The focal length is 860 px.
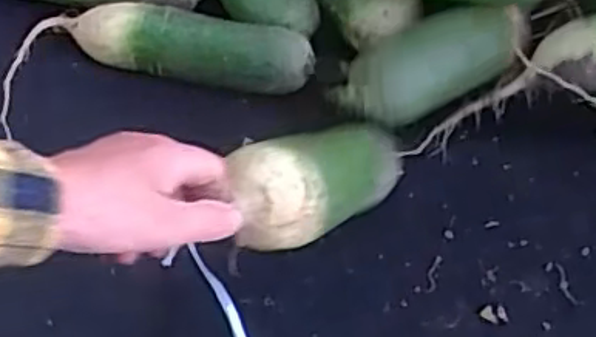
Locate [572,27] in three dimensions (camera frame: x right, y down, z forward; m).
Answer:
(0.192, -0.099, 0.606)

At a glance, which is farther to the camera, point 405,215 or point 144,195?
point 405,215

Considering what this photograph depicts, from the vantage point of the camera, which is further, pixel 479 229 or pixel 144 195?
pixel 479 229

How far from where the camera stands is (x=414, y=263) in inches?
23.22

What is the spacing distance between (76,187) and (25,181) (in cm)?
2.6

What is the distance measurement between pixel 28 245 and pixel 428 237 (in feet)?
0.99

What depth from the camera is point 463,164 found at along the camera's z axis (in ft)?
2.04

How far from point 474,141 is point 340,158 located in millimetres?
150

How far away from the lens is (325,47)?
0.69 m

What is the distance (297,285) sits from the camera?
1.906ft

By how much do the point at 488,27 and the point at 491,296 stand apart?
18.8cm

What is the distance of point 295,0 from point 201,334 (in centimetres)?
25.7

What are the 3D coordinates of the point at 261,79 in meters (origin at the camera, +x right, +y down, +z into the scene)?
(-0.026, -0.063, 0.617)

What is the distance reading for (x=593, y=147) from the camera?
2.073 ft

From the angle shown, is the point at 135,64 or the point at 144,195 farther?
the point at 135,64

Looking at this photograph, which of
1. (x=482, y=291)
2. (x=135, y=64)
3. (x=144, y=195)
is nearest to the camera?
(x=144, y=195)

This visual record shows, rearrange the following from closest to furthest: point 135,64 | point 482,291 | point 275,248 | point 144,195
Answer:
point 144,195 → point 275,248 → point 482,291 → point 135,64

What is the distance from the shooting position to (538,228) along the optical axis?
23.65 inches

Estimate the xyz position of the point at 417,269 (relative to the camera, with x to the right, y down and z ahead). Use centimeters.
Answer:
(8.2, 6.9, 58.8)

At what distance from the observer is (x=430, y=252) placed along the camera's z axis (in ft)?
1.95

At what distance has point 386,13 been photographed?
641 mm

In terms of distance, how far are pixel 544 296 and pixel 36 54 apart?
41.3cm

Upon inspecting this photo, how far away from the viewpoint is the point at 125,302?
58.4 cm
